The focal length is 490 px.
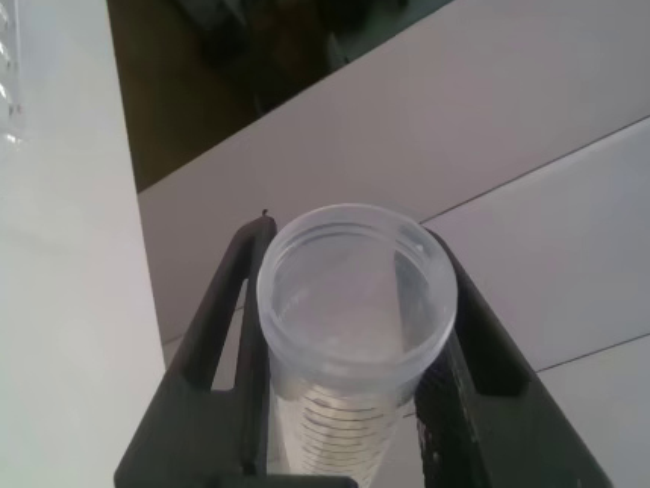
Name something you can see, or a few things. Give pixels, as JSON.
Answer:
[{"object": "tube", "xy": [353, 309]}]

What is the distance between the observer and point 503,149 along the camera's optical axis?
1.126m

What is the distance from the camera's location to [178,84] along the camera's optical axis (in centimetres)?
264.9

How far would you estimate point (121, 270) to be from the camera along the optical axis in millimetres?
394

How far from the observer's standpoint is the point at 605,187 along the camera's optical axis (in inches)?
41.43

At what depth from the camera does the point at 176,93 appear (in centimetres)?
257.8

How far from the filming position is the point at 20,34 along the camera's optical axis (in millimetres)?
418

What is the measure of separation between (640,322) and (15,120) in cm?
104.0

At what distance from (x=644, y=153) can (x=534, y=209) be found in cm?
23.4

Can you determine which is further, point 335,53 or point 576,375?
point 335,53

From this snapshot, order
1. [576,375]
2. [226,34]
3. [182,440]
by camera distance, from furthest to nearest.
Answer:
1. [226,34]
2. [576,375]
3. [182,440]

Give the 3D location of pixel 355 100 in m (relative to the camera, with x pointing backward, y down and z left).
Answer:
(-1.145, -0.327, -0.067)

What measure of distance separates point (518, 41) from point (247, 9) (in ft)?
8.686

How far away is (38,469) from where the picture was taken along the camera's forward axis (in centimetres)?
25.8

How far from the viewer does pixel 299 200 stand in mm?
1226

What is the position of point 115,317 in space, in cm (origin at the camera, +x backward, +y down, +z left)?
(-36.4, 5.6, 16.0)

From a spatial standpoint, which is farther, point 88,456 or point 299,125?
point 299,125

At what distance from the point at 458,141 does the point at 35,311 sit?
39.40 inches
